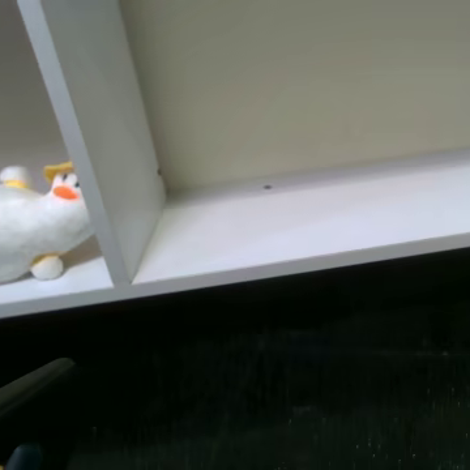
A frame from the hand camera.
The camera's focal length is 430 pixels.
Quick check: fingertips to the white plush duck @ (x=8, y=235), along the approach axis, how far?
187 mm

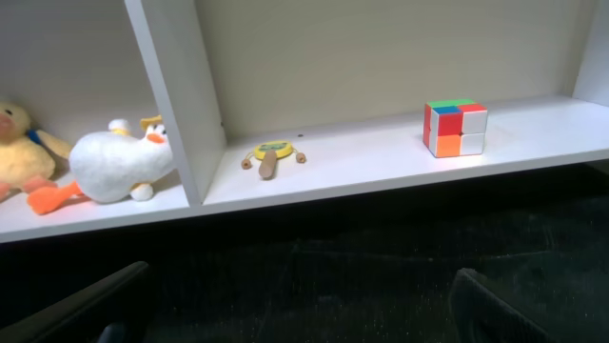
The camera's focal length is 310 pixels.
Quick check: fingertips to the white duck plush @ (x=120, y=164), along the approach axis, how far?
195 mm

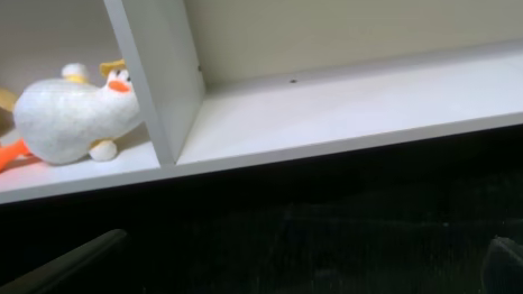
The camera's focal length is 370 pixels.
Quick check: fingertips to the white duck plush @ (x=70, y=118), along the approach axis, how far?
188 mm

